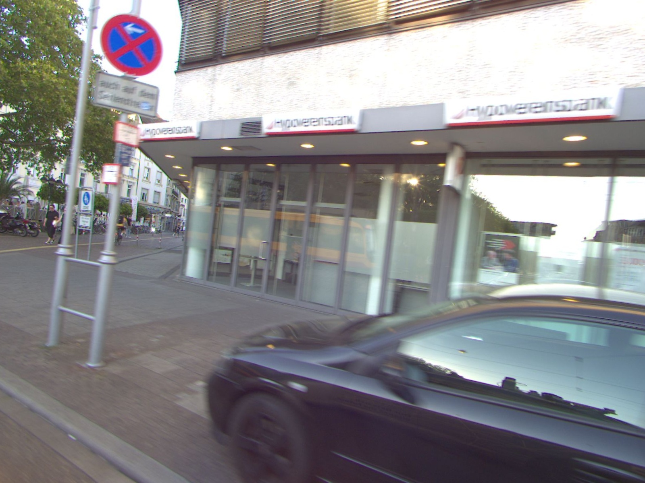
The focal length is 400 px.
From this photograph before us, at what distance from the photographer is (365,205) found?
47.5 feet

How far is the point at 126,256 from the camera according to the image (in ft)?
53.1

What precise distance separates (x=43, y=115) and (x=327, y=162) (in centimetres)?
2031

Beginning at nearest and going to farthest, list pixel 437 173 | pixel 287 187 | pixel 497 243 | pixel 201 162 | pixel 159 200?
pixel 497 243
pixel 437 173
pixel 201 162
pixel 287 187
pixel 159 200

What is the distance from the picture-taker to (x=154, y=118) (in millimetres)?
4138

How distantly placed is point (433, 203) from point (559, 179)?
5.23 m

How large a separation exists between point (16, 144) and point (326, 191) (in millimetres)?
23592

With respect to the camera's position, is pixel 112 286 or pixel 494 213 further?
pixel 494 213

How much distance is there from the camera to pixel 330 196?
13.7 metres

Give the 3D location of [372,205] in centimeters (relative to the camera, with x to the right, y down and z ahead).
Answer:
(179, -123, 1434)

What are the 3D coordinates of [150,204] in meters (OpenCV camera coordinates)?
(-33.03, -6.85, 76.37)

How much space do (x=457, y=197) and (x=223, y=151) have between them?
495 cm

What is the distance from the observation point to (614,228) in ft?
18.2

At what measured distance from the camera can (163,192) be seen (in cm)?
7975

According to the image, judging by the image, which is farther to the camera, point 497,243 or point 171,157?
point 171,157

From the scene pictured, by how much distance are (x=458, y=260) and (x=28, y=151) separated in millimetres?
31259

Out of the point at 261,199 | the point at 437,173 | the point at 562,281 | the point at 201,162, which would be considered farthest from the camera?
the point at 261,199

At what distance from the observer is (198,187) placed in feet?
33.1

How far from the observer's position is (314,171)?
8.12 metres

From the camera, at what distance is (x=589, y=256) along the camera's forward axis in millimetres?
6248

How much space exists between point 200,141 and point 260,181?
15.4 feet

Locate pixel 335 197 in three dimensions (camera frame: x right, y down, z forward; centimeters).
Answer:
(45, -147, 1375)

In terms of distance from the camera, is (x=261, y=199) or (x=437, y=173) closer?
(x=437, y=173)
